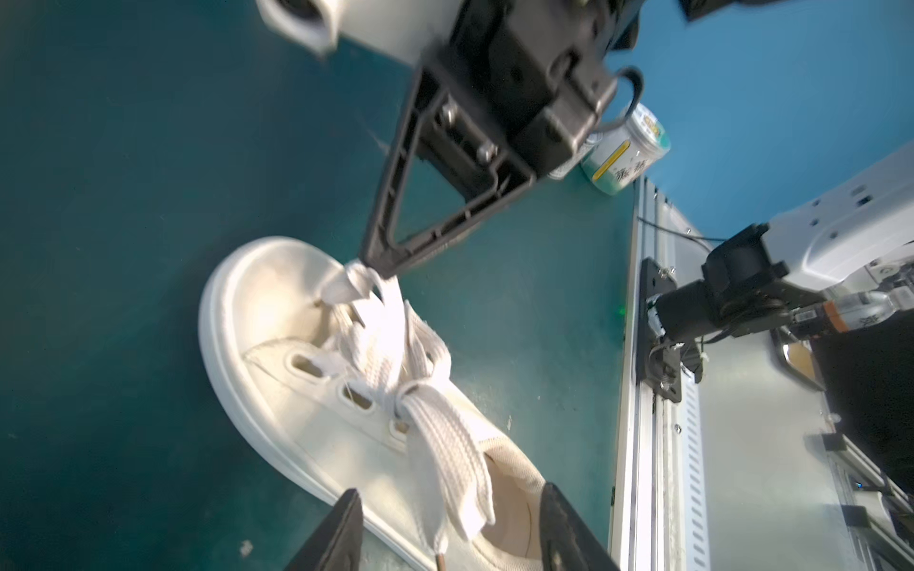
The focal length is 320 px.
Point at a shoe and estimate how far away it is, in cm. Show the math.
Position in the image: (328, 365)
Edges: (293, 480), (450, 364)
Span in the image = sqrt((450 - 293)^2 + (480 - 364)^2) = 195 px
True span ≈ 9.4 cm
Depth = focal length * true span / span in the image = 320 * 9.4 / 195 = 15.4 cm
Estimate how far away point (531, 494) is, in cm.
16.7
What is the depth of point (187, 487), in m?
0.157
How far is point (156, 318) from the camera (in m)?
0.173
